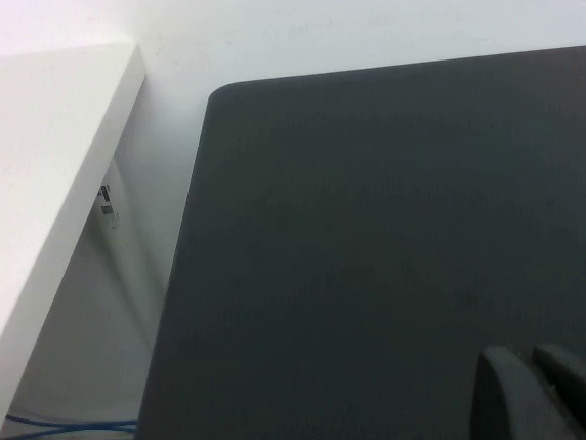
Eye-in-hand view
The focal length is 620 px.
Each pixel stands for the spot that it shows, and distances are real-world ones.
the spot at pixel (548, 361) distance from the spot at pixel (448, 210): 36.7 cm
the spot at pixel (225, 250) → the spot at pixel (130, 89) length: 27.0 cm
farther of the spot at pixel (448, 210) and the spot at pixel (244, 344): the spot at pixel (448, 210)
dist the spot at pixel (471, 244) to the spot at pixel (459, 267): 2.5 cm
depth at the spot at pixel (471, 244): 43.4 cm
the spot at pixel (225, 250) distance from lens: 45.4 cm
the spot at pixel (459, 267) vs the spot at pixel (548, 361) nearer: the spot at pixel (548, 361)
